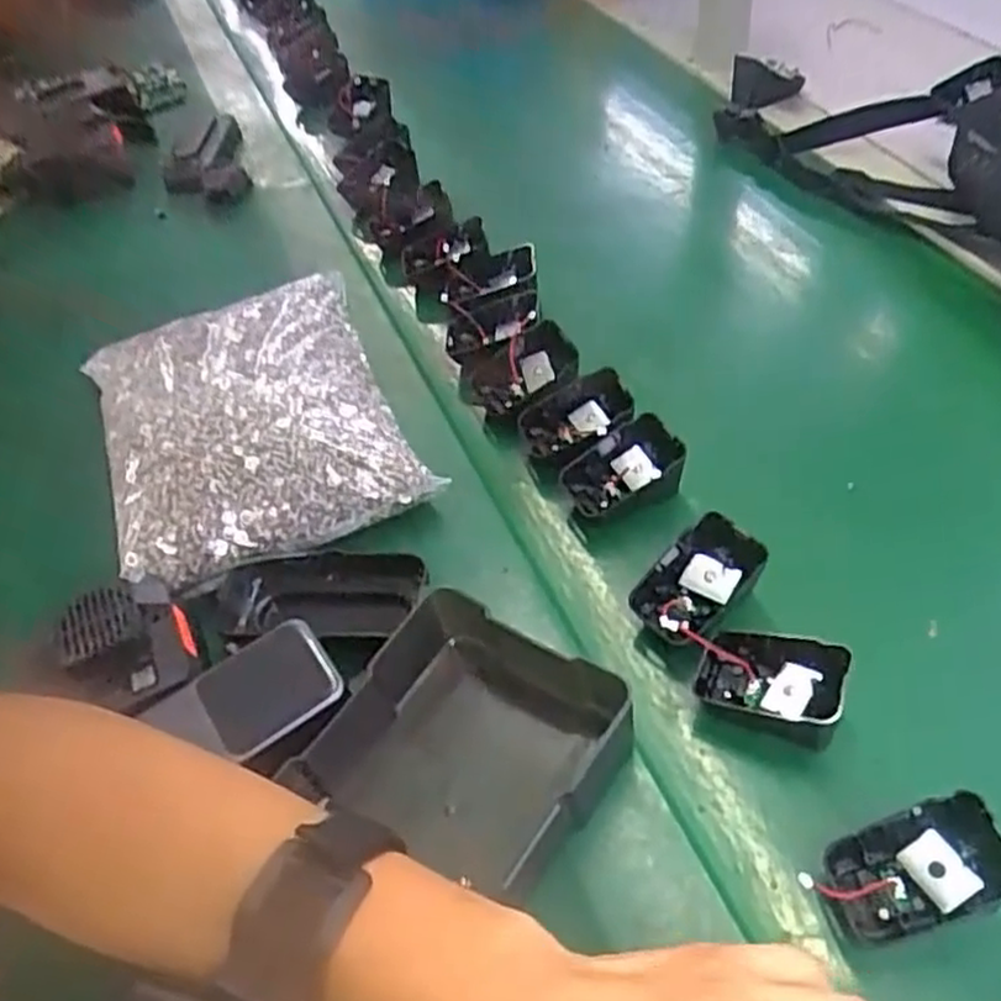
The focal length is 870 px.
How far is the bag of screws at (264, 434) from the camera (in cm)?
54.7
